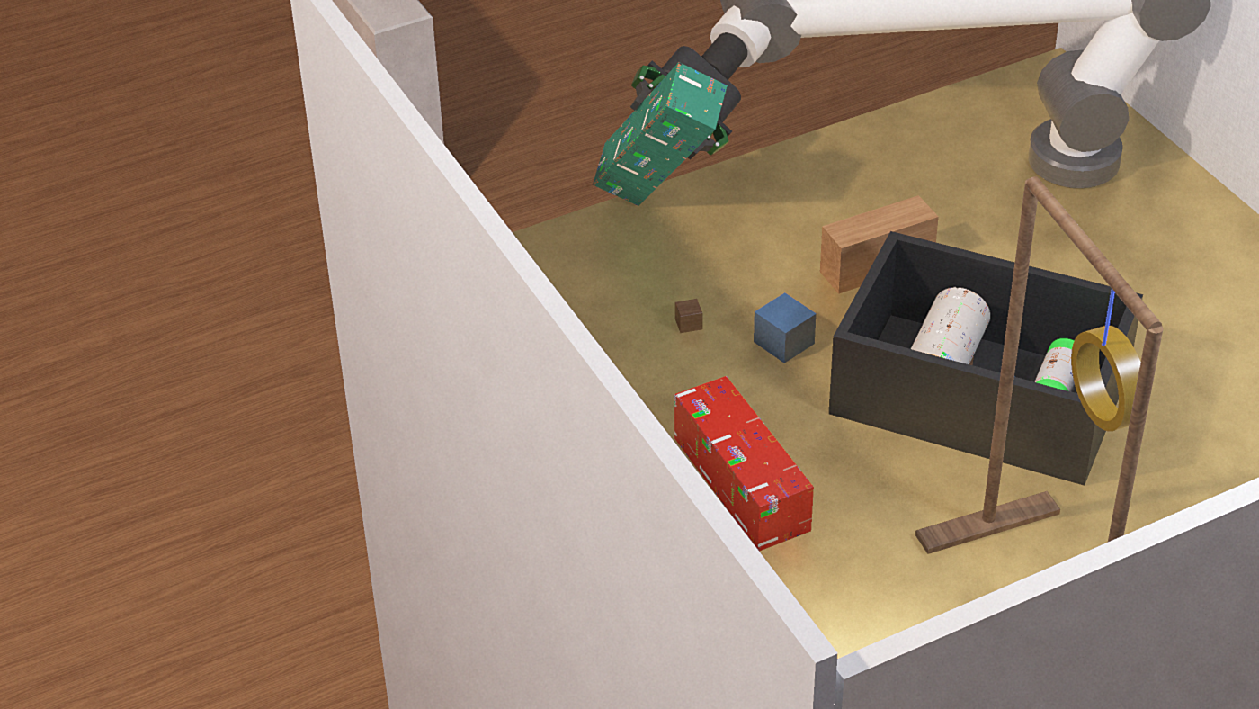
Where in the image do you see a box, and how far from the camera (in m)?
[743,463], 2.420 m

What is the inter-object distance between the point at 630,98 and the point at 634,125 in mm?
1883

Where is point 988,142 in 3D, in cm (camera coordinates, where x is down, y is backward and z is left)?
(-27.8, -295.4, -47.2)

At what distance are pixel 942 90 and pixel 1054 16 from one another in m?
0.29

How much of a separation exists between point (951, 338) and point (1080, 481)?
0.21 metres

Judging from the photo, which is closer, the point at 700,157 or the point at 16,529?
the point at 16,529

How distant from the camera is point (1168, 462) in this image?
8.233 feet

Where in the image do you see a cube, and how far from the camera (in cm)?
(688,315), 266.7 cm

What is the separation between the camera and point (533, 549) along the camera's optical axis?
2321mm

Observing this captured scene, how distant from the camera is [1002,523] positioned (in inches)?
95.62

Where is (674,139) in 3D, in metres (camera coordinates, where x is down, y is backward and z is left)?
(-0.259, -2.706, -0.055)

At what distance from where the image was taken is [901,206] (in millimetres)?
2742

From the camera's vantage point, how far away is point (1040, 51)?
4727 millimetres

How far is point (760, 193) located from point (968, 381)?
52.6cm

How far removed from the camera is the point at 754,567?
5.868 ft

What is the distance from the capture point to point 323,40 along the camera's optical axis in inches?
94.97

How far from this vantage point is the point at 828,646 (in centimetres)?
172.7

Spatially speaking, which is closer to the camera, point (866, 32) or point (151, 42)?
point (866, 32)

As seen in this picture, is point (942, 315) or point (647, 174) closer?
point (942, 315)
